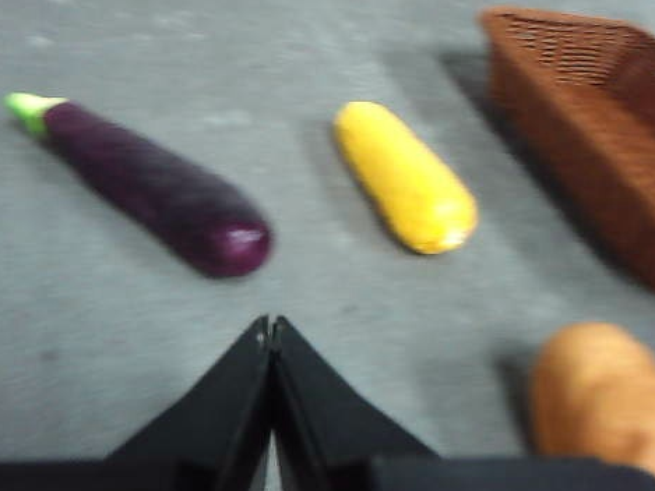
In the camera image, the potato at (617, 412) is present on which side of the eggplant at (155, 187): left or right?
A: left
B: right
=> B
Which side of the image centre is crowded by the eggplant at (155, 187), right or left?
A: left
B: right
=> A
